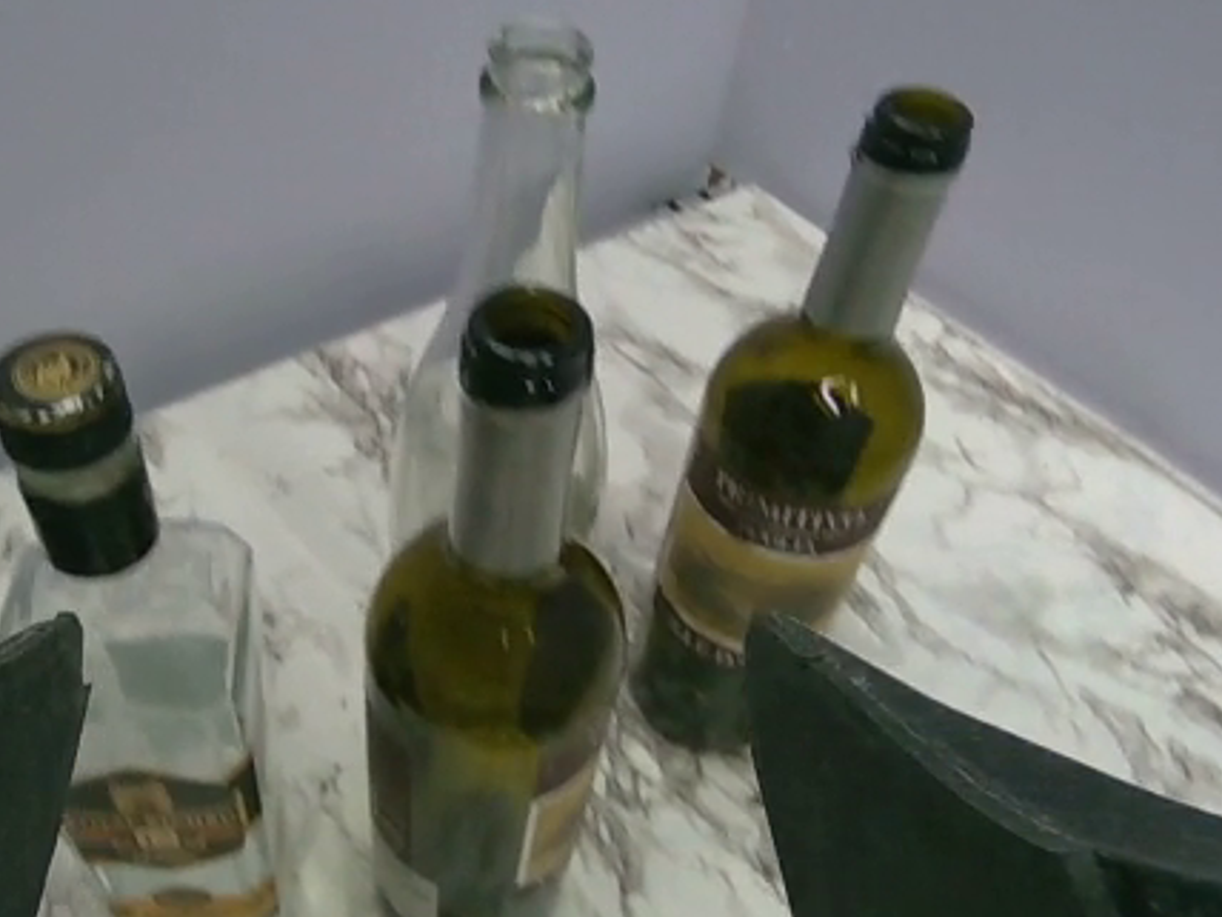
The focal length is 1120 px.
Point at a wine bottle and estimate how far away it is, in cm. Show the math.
Pixel: (492, 635)
Endpoints: (366, 624), (620, 624)
Size in the image = 620 - 366 = 254 px
Actual size ≈ 6.9 cm
Depth = focal length · actual size / size in the image = 1120 · 6.9 / 254 = 30.4 cm
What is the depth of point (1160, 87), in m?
0.568
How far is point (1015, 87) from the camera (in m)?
0.632
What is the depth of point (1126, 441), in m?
0.646
